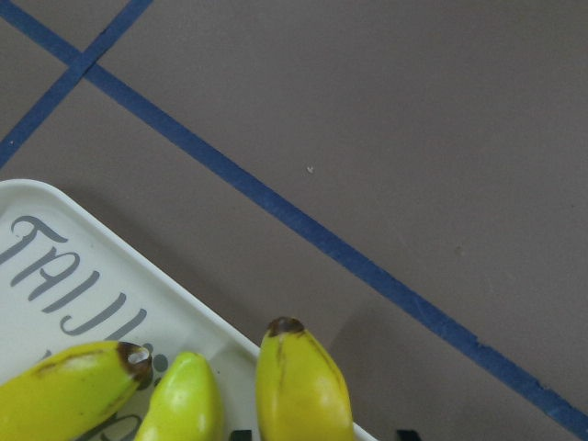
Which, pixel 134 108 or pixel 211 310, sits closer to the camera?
pixel 211 310

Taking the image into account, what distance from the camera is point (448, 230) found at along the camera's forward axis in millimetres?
198

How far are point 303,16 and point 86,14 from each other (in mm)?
115

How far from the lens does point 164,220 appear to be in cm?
20.2

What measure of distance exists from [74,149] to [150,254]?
6.7cm

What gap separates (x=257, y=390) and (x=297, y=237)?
0.075 m

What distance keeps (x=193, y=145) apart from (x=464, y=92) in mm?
137

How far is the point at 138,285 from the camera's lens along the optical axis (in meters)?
0.194

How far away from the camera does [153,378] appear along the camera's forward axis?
0.613 ft

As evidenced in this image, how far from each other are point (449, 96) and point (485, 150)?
1.25 inches

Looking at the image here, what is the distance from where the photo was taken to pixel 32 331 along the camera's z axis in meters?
0.191

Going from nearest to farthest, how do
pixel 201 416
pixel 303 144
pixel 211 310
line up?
pixel 201 416 → pixel 211 310 → pixel 303 144

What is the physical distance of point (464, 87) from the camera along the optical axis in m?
0.212

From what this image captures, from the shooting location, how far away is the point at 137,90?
8.52 inches

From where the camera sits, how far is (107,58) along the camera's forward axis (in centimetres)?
22.1

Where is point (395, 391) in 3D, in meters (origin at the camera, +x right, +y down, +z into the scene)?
(0.044, 0.073, 0.185)

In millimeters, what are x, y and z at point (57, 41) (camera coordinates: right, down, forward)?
(-124, -95, 223)

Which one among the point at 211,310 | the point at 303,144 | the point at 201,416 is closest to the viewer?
the point at 201,416

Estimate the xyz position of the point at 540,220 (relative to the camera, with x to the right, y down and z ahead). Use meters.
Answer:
(0.114, -0.001, 0.198)

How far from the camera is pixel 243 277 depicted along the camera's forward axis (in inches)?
7.71

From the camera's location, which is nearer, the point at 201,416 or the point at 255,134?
the point at 201,416

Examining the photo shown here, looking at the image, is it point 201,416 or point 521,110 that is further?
point 521,110

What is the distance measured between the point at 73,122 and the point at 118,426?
146 mm
